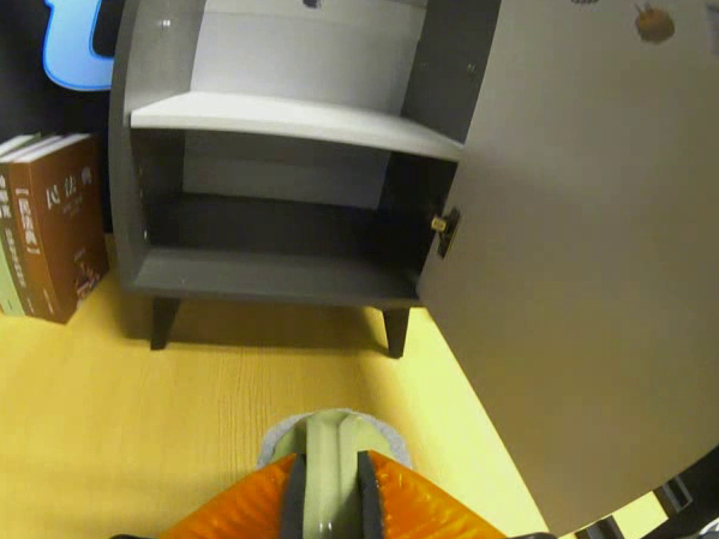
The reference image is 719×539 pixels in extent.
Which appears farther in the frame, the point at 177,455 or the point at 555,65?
the point at 177,455

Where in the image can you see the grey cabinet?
[285,115]

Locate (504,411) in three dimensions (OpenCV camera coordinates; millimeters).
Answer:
(123, 133, 285)

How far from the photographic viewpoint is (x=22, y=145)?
1.116ft

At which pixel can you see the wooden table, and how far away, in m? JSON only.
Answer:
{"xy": [69, 427], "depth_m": 0.292}

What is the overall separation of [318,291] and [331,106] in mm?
335

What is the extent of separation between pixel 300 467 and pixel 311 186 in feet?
1.858

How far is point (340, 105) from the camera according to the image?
59.3 centimetres

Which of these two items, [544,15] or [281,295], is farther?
[281,295]

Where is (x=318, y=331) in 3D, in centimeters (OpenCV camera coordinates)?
(-5.8, 10.2, 54.0)

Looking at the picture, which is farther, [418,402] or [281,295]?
[418,402]

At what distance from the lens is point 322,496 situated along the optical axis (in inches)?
3.82

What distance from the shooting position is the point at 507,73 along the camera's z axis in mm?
305

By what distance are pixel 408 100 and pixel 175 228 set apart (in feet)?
1.436

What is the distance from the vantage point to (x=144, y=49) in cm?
27.1

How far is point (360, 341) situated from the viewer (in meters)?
0.543

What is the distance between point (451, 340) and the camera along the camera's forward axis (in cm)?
37.8

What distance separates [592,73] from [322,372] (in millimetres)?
465

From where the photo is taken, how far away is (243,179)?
591 mm
